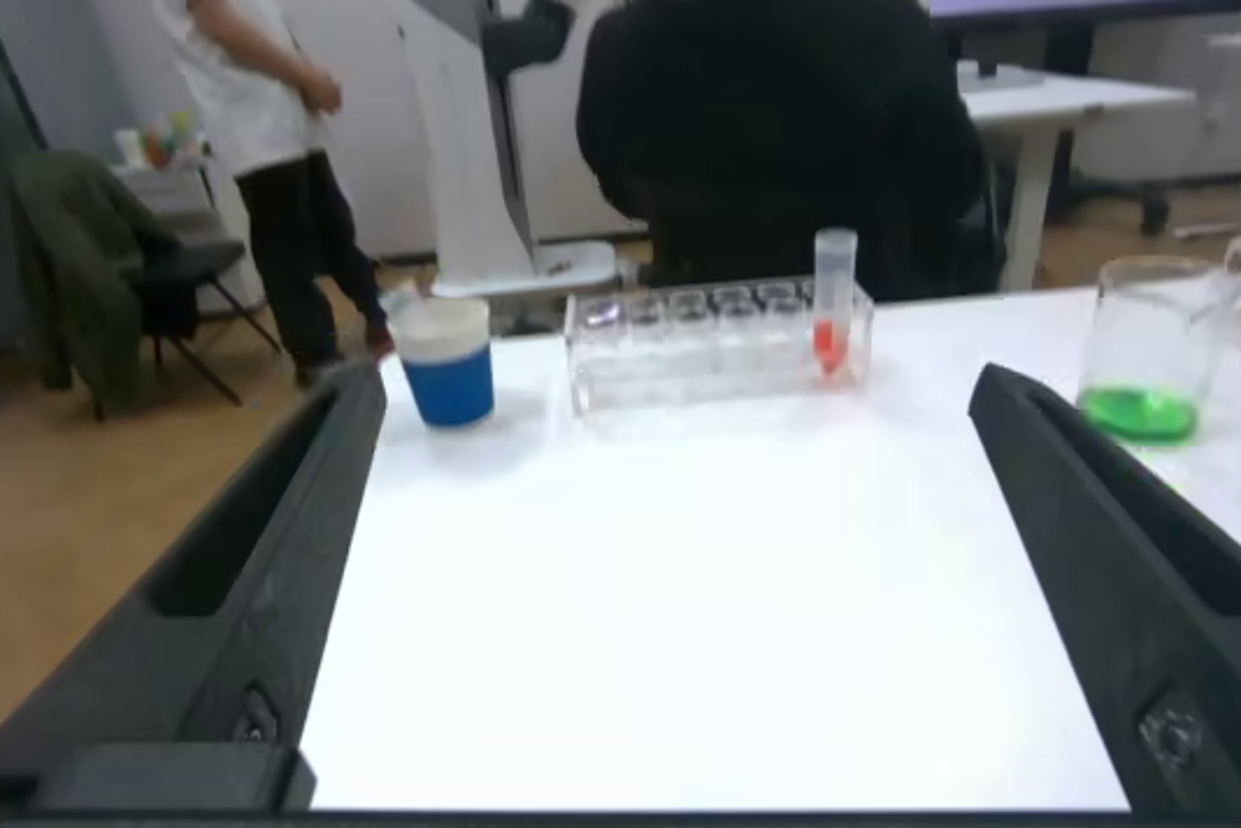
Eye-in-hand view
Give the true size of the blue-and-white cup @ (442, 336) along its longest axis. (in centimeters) About 11 cm
